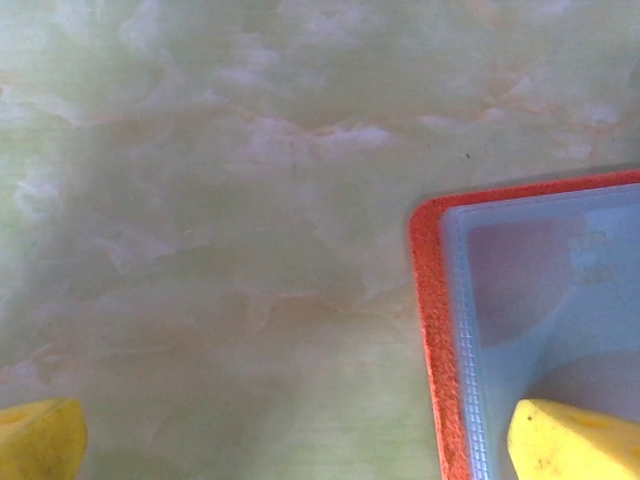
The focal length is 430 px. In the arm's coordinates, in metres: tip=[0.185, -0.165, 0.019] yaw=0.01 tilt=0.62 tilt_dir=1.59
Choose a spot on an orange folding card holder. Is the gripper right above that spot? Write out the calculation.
Orange folding card holder: pixel (423, 229)
Spot straight below the gripper: (296, 387)
Error right in the picture ≈ 0.030 m
Error up in the picture ≈ 0.039 m
Picture right, in the arm's axes = (cos(yaw), sin(yaw)) = (cos(0.01), sin(0.01)) = (1.000, 0.010)
Picture up, in the arm's axes = (-sin(yaw), cos(yaw)) = (-0.010, 1.000)
Move = error right × picture right + error up × picture up = 0.030 × (1.000, 0.010) + 0.039 × (-0.010, 1.000) = (0.030, 0.039) m
New position = tip + move = (0.185, -0.165) + (0.030, 0.039) = (0.215, -0.126) m
Distance to move = √(0.030² + 0.039²) = 0.049 m
Lined up (within 0.02 m)? 0.049 ≥ 0.02, so no
